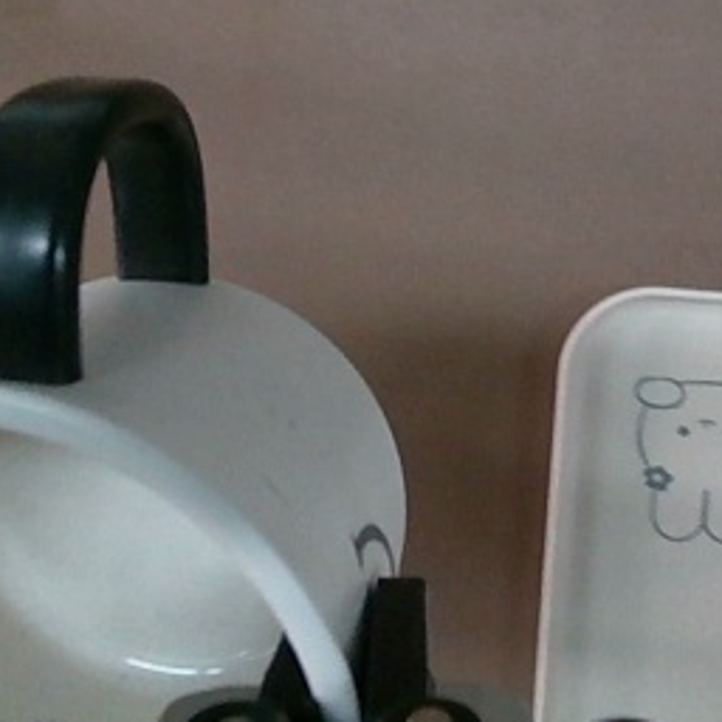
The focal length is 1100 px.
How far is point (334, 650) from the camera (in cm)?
12.4
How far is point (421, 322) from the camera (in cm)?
41.8
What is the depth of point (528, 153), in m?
0.410
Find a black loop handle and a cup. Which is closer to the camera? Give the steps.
Black loop handle: pixel (49, 133), depth ≈ 12.5 cm
Cup: pixel (74, 525), depth ≈ 19.1 cm
Comparison: 12.5 < 19.1
Closer: black loop handle
